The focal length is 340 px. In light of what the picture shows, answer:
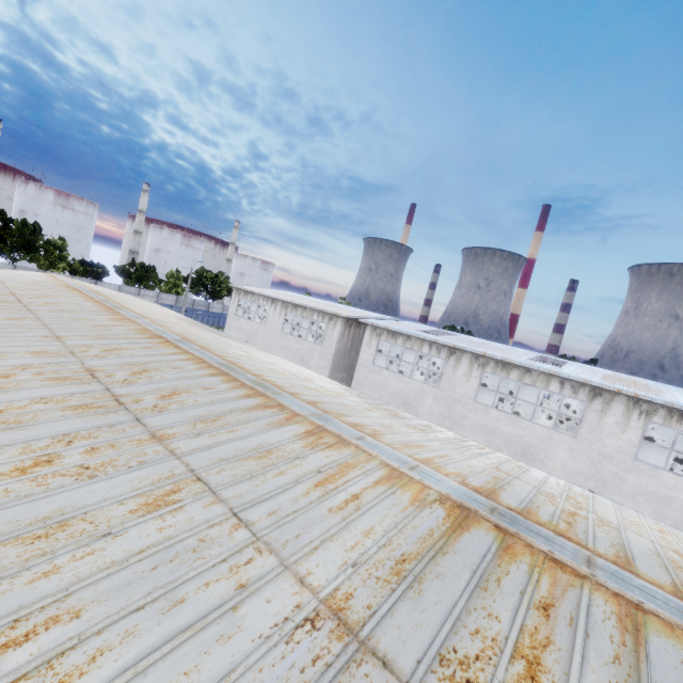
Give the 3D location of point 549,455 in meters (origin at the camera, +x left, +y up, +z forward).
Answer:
(-11.57, -6.33, 19.03)

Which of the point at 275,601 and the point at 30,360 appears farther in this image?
the point at 30,360

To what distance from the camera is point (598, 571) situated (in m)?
4.93

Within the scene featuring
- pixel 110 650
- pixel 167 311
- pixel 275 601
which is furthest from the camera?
pixel 167 311

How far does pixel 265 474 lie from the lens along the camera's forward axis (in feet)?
19.0

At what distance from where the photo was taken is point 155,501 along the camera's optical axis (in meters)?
4.74

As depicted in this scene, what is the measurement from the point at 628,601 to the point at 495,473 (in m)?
4.21

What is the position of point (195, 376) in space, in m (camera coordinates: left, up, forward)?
(4.14, -0.99, 9.71)

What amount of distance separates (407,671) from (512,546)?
273 cm

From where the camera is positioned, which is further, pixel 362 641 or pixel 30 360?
pixel 30 360

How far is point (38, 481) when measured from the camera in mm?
4711

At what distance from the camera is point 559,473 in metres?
18.7

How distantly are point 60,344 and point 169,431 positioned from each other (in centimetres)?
665

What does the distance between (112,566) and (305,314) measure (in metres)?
28.2

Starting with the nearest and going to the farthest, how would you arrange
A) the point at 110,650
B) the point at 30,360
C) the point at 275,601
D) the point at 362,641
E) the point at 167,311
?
the point at 110,650 < the point at 362,641 < the point at 275,601 < the point at 30,360 < the point at 167,311

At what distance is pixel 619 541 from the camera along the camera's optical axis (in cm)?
648

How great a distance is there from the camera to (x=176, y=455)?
5.87 meters

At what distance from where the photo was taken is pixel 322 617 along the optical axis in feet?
11.7

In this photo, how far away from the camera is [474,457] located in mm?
9766

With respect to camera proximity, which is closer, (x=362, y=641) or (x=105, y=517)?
(x=362, y=641)

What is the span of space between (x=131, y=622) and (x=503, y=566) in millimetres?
4461

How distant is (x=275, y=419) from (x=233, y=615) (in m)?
4.58

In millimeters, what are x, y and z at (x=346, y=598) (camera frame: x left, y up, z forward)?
(-54, -2864, 3811)
